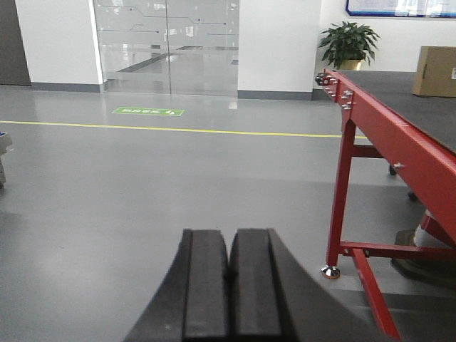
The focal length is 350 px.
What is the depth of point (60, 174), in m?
2.279
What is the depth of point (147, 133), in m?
3.079
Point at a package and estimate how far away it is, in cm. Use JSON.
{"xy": [436, 71], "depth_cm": 113.5}
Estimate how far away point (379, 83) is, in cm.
141.7
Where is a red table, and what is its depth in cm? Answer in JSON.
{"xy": [399, 136], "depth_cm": 80.5}
